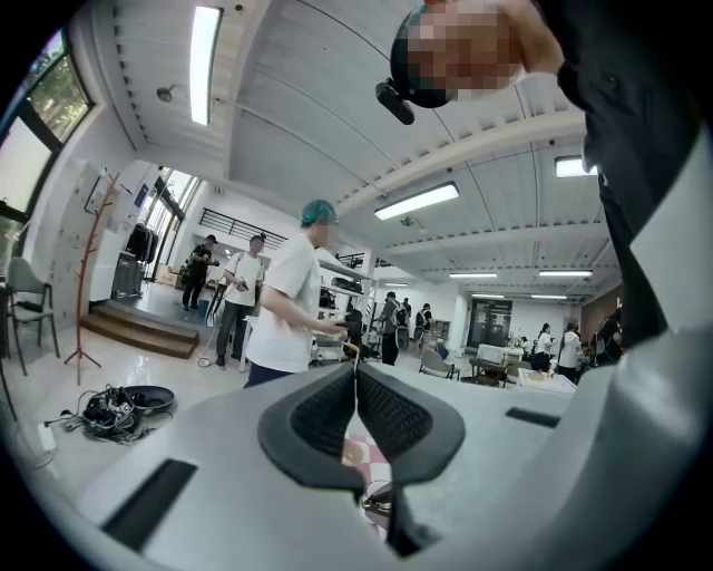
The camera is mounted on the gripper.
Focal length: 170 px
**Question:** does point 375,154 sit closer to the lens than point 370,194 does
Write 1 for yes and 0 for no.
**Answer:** 1

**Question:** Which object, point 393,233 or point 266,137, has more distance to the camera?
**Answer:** Point 393,233

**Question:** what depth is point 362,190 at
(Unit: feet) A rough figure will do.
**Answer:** 8 feet

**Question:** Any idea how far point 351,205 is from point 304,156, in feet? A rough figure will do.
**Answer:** 3 feet

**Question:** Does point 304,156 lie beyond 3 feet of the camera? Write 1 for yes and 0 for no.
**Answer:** 1

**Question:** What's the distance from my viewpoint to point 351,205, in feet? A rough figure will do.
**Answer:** 8 feet

